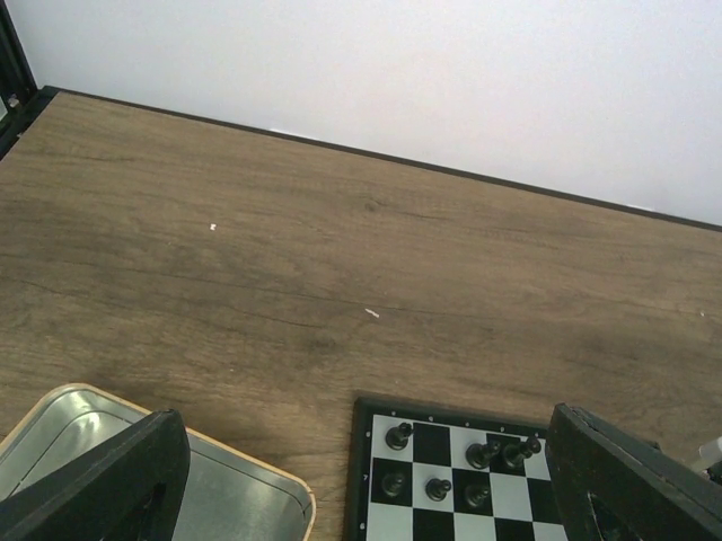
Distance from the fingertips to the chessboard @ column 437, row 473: 27.3 centimeters.
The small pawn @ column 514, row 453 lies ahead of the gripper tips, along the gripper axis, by 19.0 centimeters.
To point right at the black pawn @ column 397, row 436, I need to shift 2.3 centimeters to the right and 17.8 centimeters down.
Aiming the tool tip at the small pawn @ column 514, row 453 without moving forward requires 12.0 centimeters to the right and 20.9 centimeters down.
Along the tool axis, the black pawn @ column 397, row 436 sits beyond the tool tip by 17.7 centimeters.
